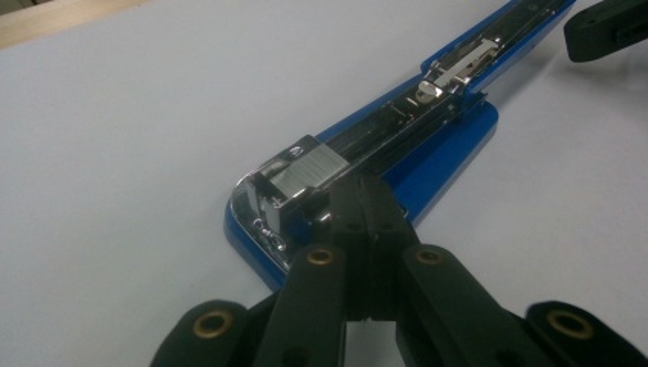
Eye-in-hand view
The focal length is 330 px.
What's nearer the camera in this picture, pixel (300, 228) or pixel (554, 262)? Pretty sure it's pixel (300, 228).
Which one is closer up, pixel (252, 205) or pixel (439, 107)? Pixel (252, 205) is nearer.
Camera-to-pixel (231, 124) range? Close to 165 mm.
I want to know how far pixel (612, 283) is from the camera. Roughly 121 mm from the viewpoint.
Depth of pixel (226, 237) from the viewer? 126 mm, roughly.
